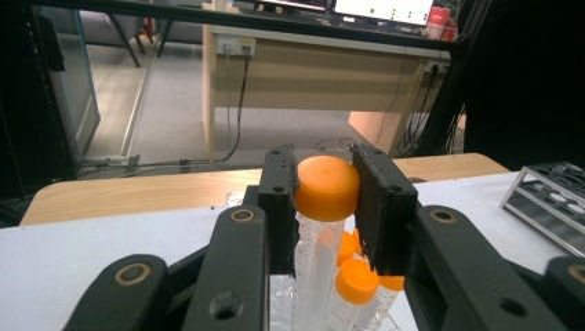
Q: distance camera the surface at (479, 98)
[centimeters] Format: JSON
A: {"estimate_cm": 134.1}
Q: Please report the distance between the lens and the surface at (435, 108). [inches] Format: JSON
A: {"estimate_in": 57.9}
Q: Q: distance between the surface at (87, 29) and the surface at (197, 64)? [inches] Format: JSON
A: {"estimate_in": 39.7}
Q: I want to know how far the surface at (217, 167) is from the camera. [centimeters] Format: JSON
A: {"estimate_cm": 163.7}
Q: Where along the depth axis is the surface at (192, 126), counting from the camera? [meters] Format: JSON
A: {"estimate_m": 1.993}
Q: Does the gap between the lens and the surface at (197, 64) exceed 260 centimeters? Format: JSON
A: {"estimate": true}
